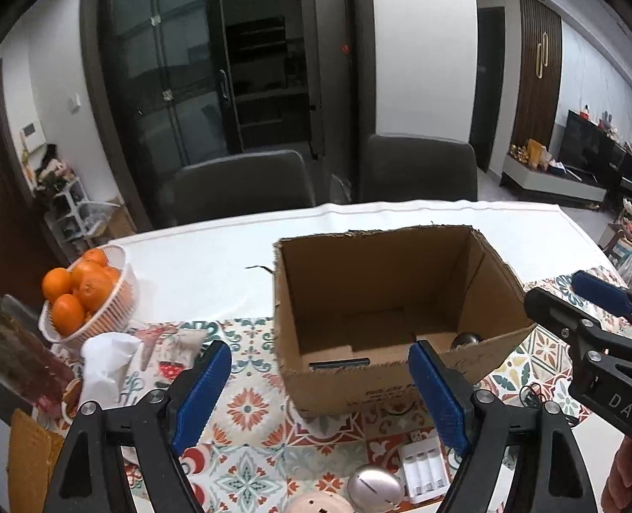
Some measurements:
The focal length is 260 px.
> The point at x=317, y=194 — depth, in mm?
1797
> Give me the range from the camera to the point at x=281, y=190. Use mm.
631
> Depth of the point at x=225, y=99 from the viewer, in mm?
1138
